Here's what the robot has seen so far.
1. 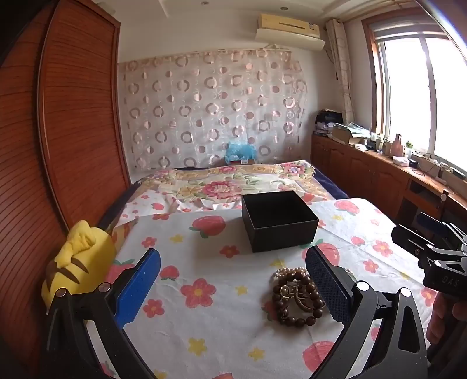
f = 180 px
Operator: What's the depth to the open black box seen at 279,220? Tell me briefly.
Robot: About 1.3ft.
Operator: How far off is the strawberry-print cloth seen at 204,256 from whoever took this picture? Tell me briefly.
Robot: 1.0ft.
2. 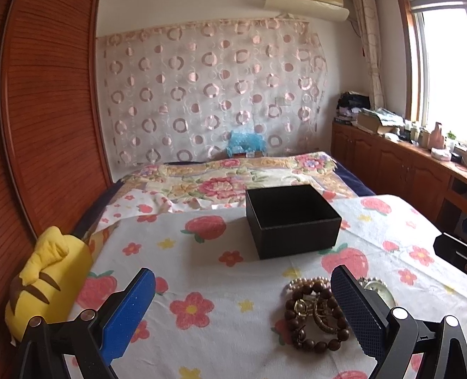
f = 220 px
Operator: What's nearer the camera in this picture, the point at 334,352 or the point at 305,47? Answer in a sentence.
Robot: I'd say the point at 334,352.
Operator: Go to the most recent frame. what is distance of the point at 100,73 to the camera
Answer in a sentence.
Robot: That's 5.5ft.
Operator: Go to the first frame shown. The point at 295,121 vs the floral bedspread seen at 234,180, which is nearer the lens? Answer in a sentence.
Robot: The floral bedspread seen at 234,180 is closer.
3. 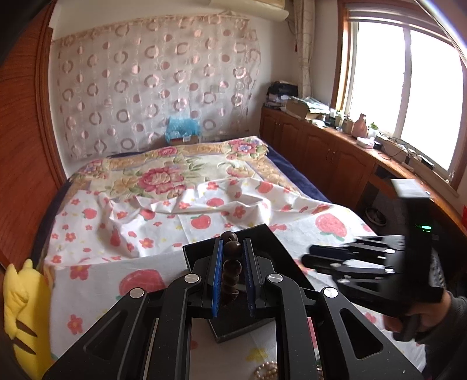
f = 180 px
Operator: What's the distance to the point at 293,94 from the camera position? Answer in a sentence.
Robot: It's about 5.7ft away.
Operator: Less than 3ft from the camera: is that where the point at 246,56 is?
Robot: no
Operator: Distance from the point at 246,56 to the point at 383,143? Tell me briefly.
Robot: Approximately 5.4ft.
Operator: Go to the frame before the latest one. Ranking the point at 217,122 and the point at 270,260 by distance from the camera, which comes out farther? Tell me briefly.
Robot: Looks like the point at 217,122.
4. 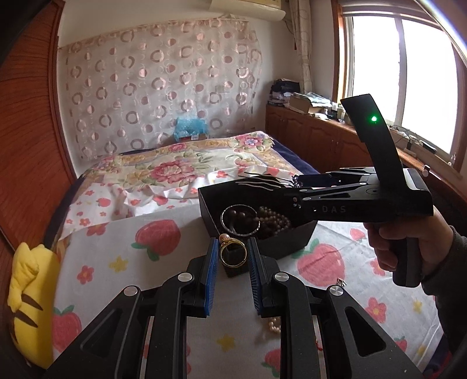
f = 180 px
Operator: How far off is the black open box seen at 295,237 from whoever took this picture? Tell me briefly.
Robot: 0.7ft or so.
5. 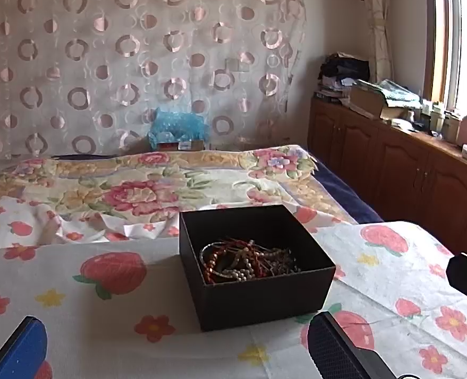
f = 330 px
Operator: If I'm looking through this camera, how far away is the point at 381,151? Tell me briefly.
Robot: Roughly 5.6ft.
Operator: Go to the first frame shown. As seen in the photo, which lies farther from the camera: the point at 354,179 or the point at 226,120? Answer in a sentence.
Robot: The point at 226,120 is further.
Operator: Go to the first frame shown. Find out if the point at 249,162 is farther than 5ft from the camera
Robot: yes
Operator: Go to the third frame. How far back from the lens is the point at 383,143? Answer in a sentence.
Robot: It's roughly 3.5ft from the lens.
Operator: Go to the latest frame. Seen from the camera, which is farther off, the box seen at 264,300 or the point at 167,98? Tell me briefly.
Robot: The point at 167,98.
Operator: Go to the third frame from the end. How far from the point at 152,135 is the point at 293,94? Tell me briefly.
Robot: Approximately 5.4ft.
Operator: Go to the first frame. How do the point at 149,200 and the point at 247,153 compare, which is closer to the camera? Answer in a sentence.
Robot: The point at 149,200 is closest.
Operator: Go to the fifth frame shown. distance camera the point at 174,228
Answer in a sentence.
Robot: It's roughly 3.0ft from the lens.
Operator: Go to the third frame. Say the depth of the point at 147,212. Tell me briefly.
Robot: 2.3ft, roughly.
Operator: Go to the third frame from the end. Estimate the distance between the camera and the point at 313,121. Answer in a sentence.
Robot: That's 4.8ft.
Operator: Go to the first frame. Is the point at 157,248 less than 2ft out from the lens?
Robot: yes
